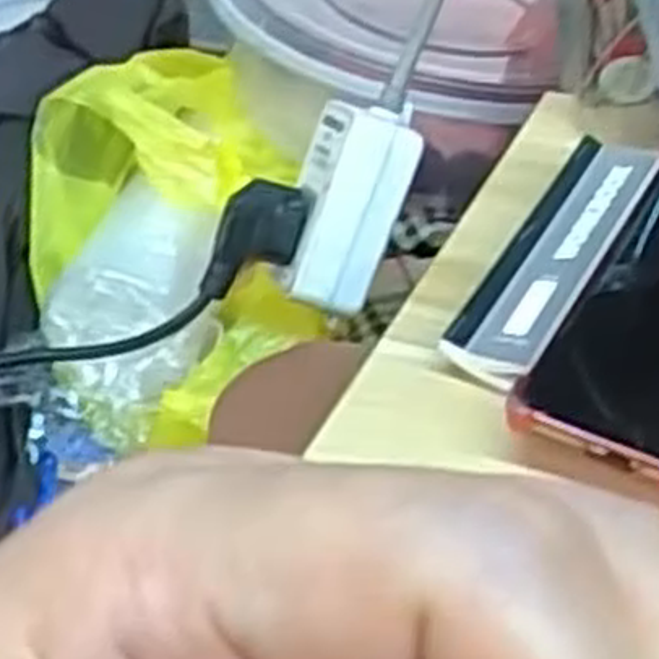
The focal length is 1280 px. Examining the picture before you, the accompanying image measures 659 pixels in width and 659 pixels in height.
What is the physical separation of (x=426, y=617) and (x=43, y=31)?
719 millimetres

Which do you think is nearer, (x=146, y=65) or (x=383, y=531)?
(x=383, y=531)

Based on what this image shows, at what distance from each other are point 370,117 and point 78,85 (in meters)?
0.152

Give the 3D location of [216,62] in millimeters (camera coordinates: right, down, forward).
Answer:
(-64, -152, 740)

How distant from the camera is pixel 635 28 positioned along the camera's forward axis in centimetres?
53.5

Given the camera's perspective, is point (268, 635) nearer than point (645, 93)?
Yes

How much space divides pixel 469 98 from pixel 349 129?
0.289ft

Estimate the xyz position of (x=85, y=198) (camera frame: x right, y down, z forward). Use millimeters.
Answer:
(-120, -64, 639)

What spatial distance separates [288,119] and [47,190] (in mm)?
171

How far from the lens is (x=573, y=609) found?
0.340 feet

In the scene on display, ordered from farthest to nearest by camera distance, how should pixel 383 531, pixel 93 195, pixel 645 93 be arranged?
1. pixel 93 195
2. pixel 645 93
3. pixel 383 531

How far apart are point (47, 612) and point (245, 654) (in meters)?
0.022

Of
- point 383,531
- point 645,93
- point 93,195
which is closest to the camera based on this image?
point 383,531

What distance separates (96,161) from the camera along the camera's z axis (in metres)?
0.665

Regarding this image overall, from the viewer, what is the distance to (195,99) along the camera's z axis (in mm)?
694

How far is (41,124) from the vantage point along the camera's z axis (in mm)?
613

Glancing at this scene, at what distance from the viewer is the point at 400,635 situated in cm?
10.8

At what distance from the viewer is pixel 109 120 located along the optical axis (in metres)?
0.632

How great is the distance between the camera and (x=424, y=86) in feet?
1.995

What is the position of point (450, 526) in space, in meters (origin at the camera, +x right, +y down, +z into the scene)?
(0.010, 0.017, 0.109)

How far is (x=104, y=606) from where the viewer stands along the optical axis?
122 mm

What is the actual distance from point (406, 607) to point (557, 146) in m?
0.450
